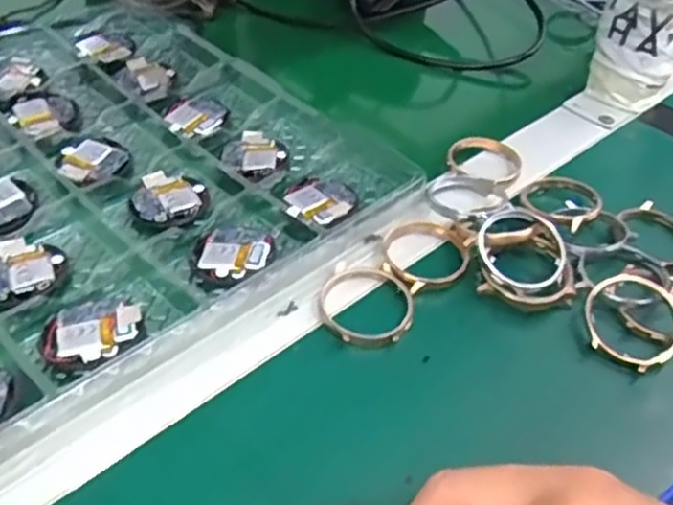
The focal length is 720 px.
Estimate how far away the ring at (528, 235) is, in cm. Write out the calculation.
Edge pixels: (476, 250), (566, 250)
True size ≈ 4.6 cm
Size in pixels = 566 - 476 = 90 px
Distance from the camera = focal length * true size / size in pixels = 720 * 4.6 / 90 = 36.8 cm
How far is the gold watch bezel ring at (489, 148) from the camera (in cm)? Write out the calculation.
Edge pixels: (448, 150), (521, 168)
True size ≈ 4.7 cm
Size in pixels = sqrt((521 - 448)^2 + (168 - 150)^2) = 75 px
Distance from the camera = focal length * true size / size in pixels = 720 * 4.7 / 75 = 45.1 cm
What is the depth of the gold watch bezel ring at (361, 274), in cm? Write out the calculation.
Edge pixels: (317, 305), (413, 305)
True size ≈ 4.6 cm
Size in pixels = 413 - 317 = 96 px
Distance from the camera = focal length * true size / size in pixels = 720 * 4.6 / 96 = 34.5 cm
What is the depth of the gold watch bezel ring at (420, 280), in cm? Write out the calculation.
Edge pixels: (383, 257), (470, 257)
True size ≈ 4.5 cm
Size in pixels = 470 - 383 = 87 px
Distance from the camera = focal length * true size / size in pixels = 720 * 4.5 / 87 = 37.2 cm
